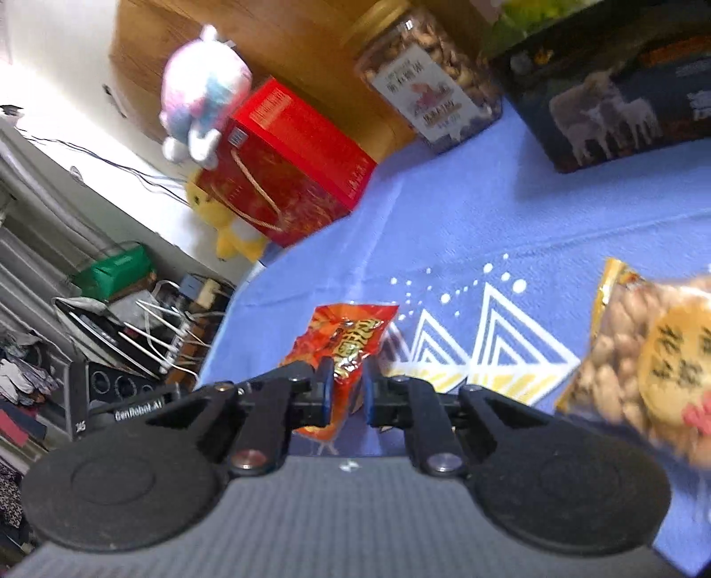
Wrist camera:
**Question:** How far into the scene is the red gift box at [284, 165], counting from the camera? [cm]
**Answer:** ~39.1 cm

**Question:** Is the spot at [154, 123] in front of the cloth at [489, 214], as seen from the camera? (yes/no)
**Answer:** no

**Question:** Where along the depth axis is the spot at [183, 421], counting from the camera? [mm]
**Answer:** ~74 mm

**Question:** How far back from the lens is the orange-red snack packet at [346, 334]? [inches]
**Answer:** ~6.7 in

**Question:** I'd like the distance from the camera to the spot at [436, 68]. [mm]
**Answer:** ~255 mm

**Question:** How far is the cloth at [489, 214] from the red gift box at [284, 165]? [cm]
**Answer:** ~27.4 cm

